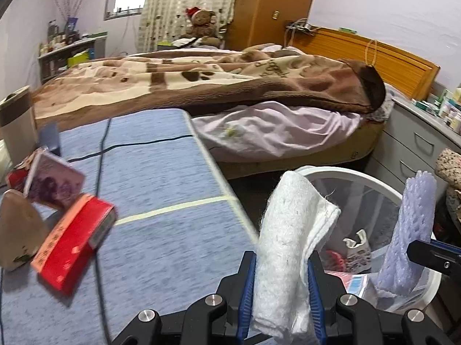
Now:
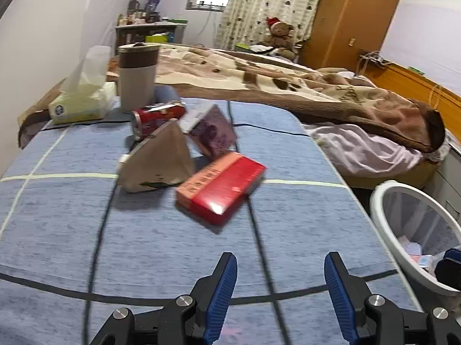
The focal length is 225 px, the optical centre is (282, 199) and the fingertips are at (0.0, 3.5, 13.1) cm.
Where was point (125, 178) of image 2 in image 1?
[0, 258]
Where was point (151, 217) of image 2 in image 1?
[24, 296]
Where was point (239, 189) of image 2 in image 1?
[78, 249]
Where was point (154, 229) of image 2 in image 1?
[26, 310]
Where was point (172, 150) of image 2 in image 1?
[22, 218]
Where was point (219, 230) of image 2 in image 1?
[70, 302]
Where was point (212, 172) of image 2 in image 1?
[58, 232]
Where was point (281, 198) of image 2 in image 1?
[131, 243]
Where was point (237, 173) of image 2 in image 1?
[79, 226]
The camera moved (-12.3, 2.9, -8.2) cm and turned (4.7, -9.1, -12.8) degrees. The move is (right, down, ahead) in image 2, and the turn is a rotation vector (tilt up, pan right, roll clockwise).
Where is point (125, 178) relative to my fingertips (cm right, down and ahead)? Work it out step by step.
In image 1: (0, 258)
Lens distortion: too large to triangulate
Depth ≈ 19.9 cm
Right of the camera ≈ -17.0 cm
Down from the camera ≈ -2.3 cm
Offset = (right, down, depth) − fingertips = (-17.0, -2.3, 19.9) − (0.0, 3.5, 13.1) = (-17.0, -5.8, 6.8) cm
Between the fingers? no
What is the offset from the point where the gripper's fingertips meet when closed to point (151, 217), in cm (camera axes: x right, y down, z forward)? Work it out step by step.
In image 1: (24, 296)
Lens distortion: too large to triangulate
Depth ≈ 20.1 cm
Right of the camera ≈ -13.3 cm
Down from the camera ≈ 1.8 cm
Offset = (right, down, depth) − fingertips = (-13.3, 1.8, 20.1) − (0.0, 3.5, 13.1) = (-13.3, -1.7, 7.0) cm
Between the fingers? no
